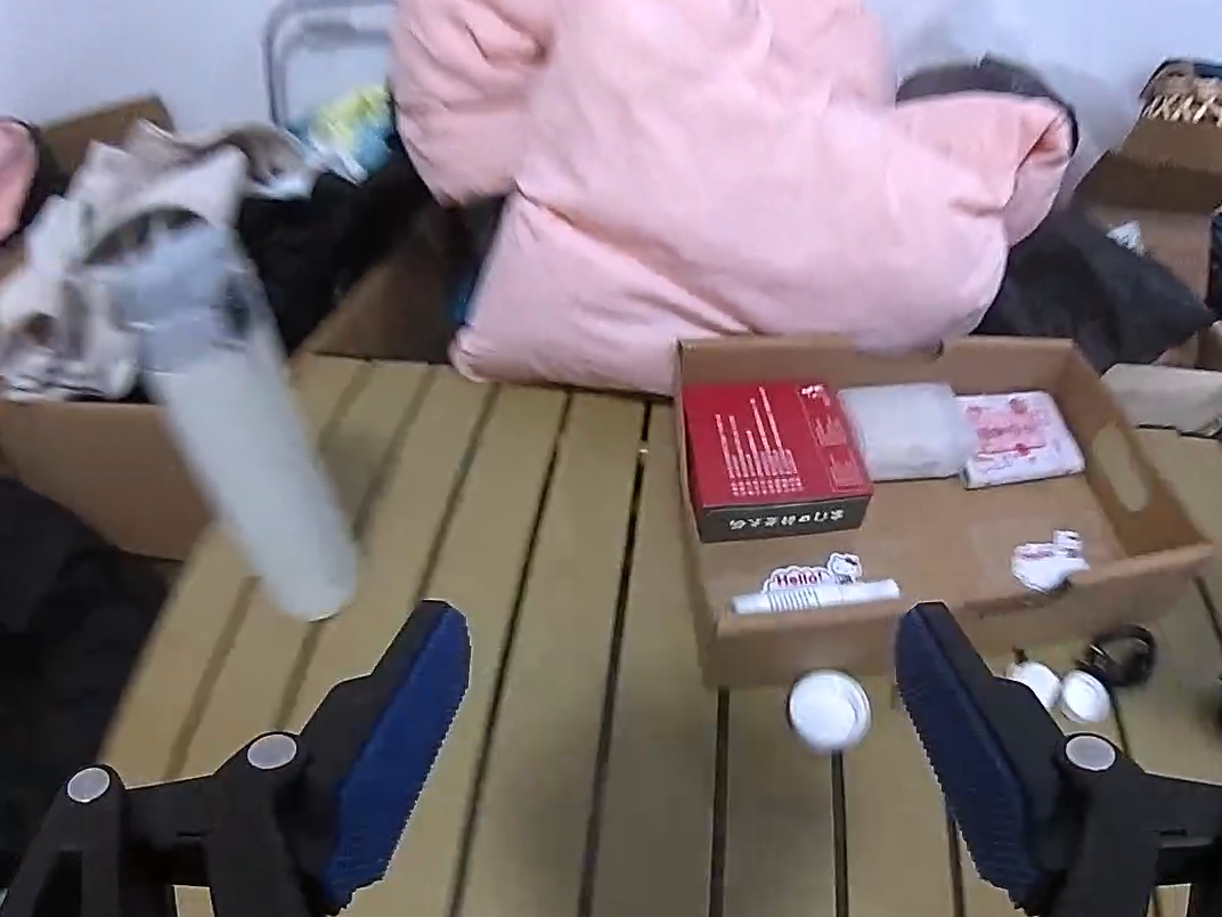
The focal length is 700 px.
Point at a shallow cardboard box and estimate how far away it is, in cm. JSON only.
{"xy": [1147, 498], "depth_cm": 39.0}
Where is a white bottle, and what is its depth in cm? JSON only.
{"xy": [263, 443], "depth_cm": 28.1}
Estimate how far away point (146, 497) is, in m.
0.515
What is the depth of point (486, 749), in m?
0.315
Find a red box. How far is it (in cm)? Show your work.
Pixel: (770, 448)
Edges: (685, 464), (859, 448)
Size in pixels = √((859 − 685)² + (464 − 448)²) = 175 px
True size ≈ 10.9 cm
Distance = focal length × true size ÷ size in pixels = 700 × 10.9 ÷ 175 = 43.6 cm
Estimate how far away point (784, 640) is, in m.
0.311
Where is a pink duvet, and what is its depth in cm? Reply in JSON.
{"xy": [684, 155], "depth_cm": 41.2}
